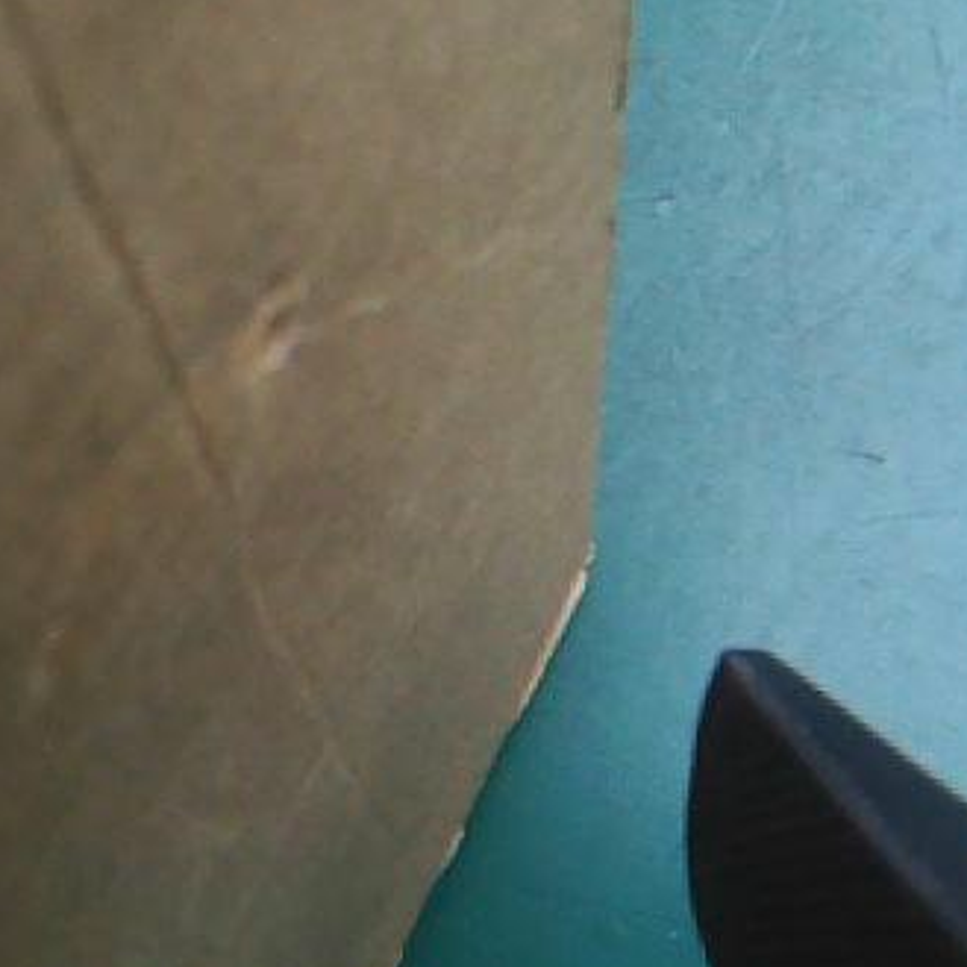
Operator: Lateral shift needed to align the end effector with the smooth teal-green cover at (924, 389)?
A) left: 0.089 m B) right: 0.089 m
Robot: B) right: 0.089 m
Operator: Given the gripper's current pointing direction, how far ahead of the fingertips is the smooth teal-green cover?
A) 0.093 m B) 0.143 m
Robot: A) 0.093 m
